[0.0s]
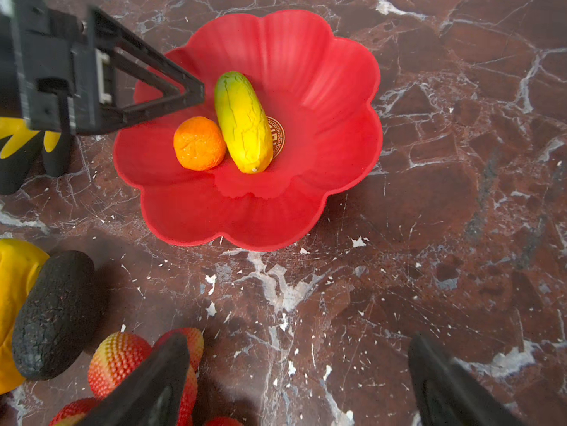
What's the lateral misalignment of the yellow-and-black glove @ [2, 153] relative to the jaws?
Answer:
left: 307 mm
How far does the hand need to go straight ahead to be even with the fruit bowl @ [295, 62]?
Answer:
about 266 mm
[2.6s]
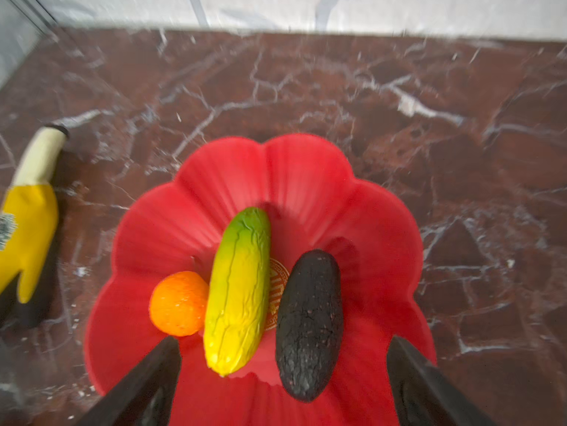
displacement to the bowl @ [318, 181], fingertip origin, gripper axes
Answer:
right: 36 mm, up: 4 mm, forward: 146 mm
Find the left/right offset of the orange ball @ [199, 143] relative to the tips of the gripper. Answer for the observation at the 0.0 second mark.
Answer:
left: 90 mm
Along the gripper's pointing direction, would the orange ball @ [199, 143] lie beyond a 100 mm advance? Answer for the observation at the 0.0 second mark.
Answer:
yes
